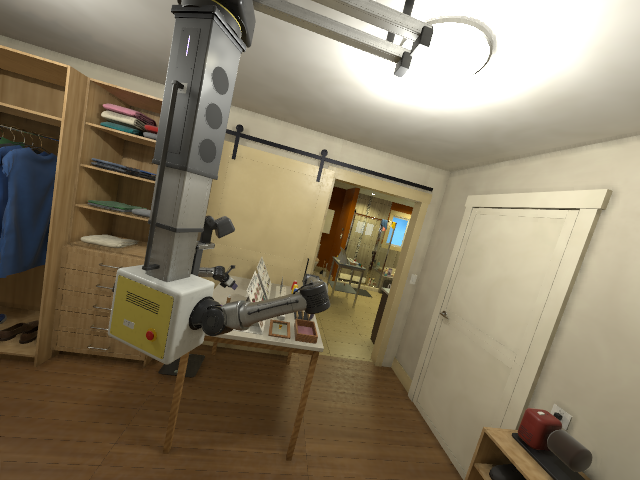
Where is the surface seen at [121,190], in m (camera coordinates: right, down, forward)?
(-1.871, -0.467, 2.242)

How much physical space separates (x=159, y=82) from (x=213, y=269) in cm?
189.1

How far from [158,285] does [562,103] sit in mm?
1955

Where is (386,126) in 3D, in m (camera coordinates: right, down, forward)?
(0.533, -0.910, 1.906)

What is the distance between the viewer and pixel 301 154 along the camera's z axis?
2.382 m

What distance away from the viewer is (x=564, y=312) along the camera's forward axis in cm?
140.0

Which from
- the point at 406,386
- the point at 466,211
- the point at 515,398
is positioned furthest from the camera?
the point at 406,386

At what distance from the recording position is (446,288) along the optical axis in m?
2.314

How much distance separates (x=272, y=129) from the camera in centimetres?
236.3

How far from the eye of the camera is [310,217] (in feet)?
8.135

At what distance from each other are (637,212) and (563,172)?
478 mm

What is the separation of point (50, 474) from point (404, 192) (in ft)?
10.634

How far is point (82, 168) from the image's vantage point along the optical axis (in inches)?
71.44

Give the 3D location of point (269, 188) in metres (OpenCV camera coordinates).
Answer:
(-0.505, -0.515, 2.379)

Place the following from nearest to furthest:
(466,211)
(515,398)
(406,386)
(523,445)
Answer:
(523,445) < (515,398) < (466,211) < (406,386)

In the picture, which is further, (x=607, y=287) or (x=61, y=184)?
(x=61, y=184)

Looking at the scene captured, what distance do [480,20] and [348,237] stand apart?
511.6cm

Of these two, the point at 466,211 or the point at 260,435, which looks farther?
the point at 466,211

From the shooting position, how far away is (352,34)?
3.046 ft

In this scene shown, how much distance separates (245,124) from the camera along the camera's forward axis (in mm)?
2322

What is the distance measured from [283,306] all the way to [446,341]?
197.7cm

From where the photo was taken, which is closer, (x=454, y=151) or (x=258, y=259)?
(x=454, y=151)

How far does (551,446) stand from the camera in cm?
114.6
